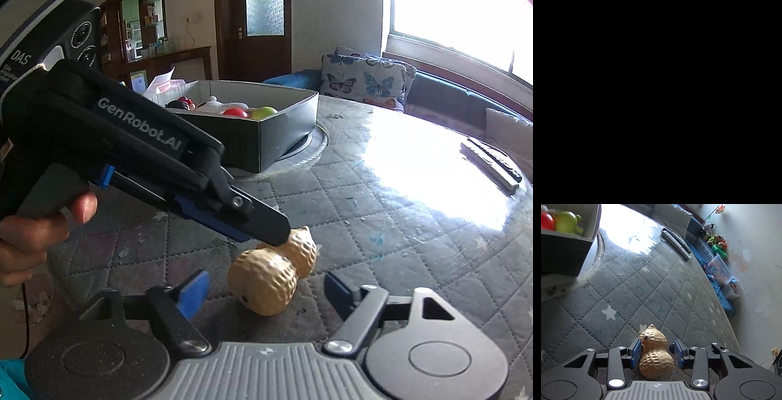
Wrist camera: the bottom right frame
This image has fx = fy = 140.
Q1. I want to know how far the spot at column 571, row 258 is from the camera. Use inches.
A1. 6 inches

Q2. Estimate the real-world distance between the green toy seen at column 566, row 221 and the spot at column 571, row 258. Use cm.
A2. 9 centimetres

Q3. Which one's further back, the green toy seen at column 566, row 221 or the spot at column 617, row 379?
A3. the green toy seen at column 566, row 221

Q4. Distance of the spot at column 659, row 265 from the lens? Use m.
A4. 0.37 metres

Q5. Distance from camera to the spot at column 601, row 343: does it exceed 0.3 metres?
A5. no

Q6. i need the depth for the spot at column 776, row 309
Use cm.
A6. 141 centimetres

